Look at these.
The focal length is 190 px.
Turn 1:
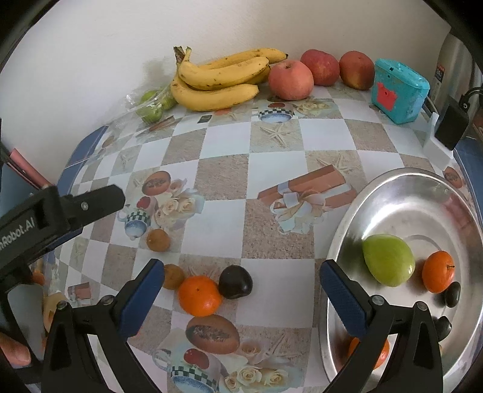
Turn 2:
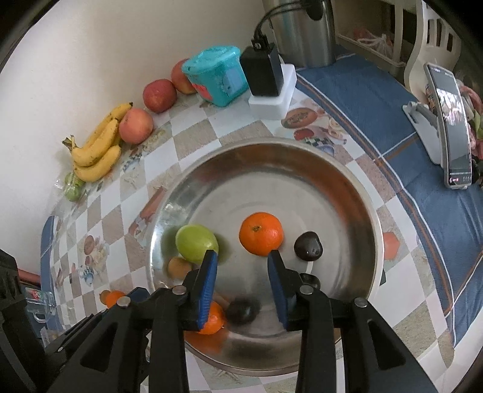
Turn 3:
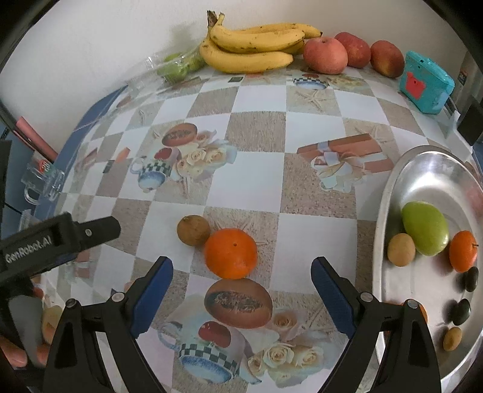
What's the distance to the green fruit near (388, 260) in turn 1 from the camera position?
0.10 m
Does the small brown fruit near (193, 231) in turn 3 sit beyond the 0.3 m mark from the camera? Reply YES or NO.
NO
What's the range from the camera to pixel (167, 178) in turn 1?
0.24 m
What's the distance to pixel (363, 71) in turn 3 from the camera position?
0.21 m
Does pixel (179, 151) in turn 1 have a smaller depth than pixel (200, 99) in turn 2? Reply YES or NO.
YES
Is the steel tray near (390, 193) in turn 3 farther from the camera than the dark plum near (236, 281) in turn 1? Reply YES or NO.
NO
